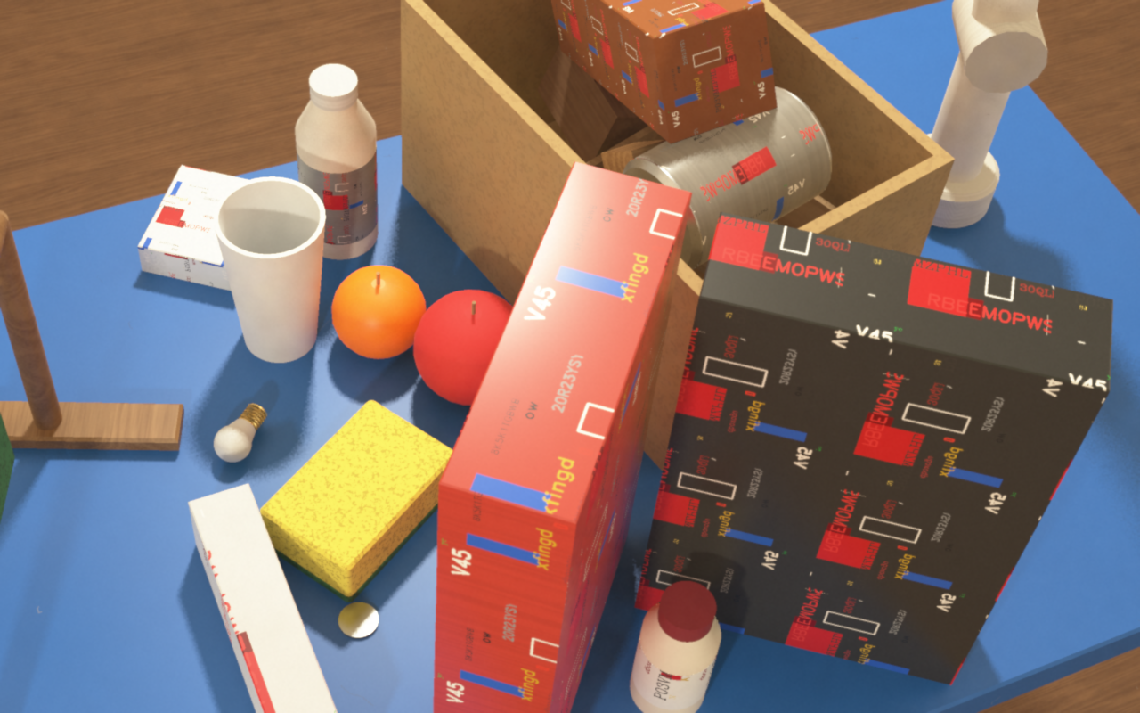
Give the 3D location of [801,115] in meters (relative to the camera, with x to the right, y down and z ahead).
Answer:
(0.137, -0.143, 0.988)

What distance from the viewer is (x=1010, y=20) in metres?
1.069

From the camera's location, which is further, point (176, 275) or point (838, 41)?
point (838, 41)

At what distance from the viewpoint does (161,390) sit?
1.062 m

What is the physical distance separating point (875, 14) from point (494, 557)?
1.978 m

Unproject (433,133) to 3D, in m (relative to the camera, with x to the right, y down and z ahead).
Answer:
(-0.091, -0.148, 1.110)

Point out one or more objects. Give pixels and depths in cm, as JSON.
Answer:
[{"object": "cup", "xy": [273, 280], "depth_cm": 100.8}, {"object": "bottle", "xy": [339, 160], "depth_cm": 106.9}]

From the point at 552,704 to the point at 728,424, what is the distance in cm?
16.3

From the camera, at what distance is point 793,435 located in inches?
32.64

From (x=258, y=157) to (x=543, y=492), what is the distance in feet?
5.413

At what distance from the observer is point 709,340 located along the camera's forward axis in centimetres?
78.9

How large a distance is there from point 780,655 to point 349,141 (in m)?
0.418

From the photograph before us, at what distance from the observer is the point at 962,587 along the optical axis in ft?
2.936

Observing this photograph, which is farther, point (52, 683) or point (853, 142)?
point (853, 142)

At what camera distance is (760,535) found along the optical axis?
90.2 cm

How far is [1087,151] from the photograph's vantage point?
237.0 centimetres

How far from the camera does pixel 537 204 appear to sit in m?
1.031

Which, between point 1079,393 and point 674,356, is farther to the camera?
point 674,356
